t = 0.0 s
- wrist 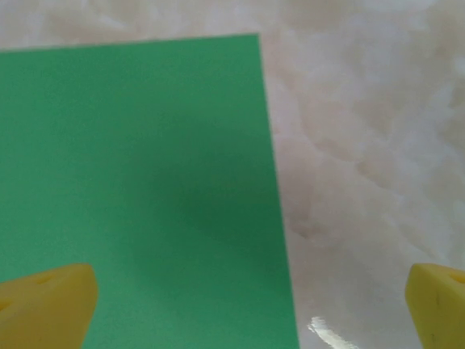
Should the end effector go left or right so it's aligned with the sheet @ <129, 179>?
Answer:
Left
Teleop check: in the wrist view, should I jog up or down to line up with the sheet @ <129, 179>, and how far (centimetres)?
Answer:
Up 0.2 cm
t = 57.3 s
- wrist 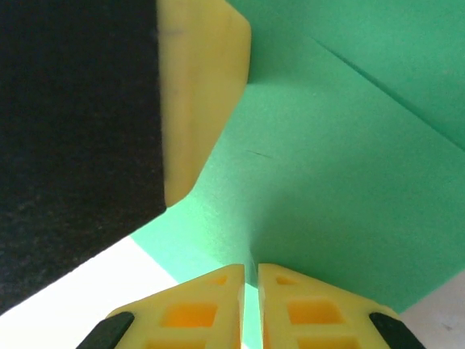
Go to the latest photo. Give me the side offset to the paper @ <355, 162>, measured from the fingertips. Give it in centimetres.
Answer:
Right 2.3 cm
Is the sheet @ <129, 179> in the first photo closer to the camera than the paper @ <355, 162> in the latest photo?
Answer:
No
